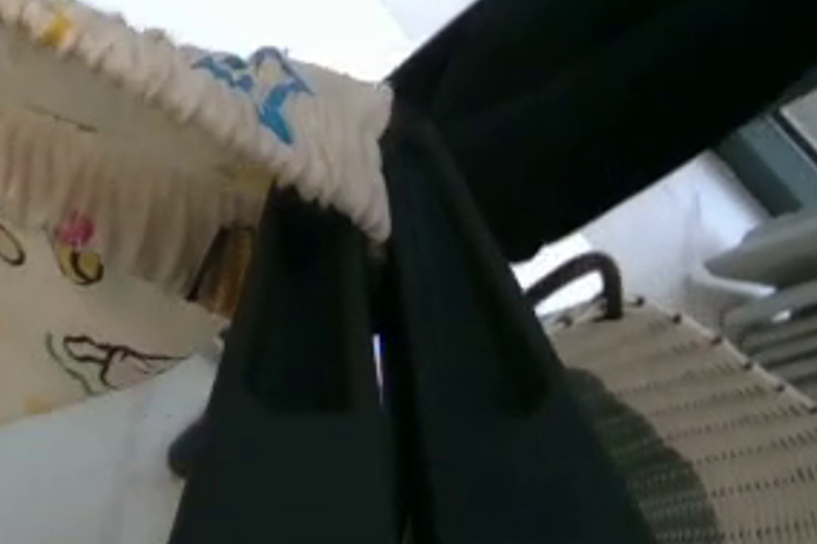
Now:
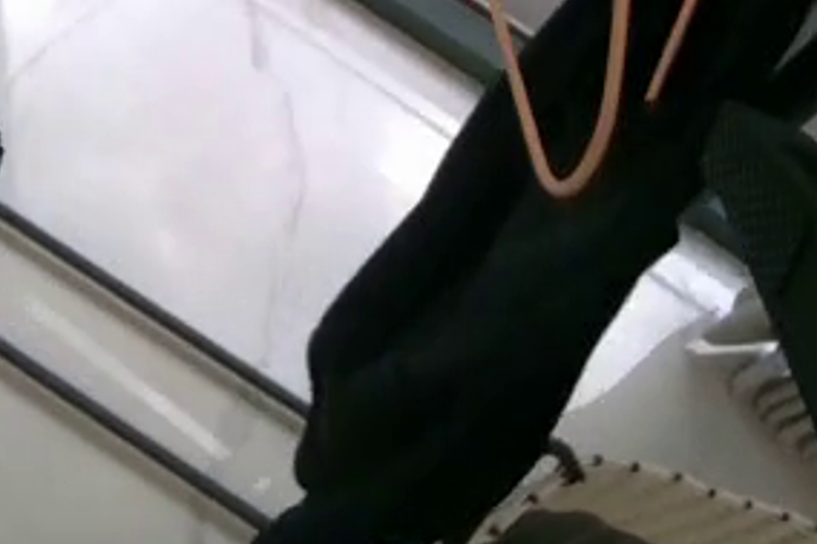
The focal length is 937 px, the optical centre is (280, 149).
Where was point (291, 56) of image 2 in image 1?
out of view
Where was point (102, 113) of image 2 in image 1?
out of view
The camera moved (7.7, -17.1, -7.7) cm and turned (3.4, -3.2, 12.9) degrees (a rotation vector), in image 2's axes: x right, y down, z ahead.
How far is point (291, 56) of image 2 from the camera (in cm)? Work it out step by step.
In image 1: out of view, so can't triangulate
Estimated depth ≈ 134.1 cm
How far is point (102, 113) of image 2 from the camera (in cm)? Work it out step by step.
In image 1: out of view, so can't triangulate
Estimated depth ≈ 124.3 cm
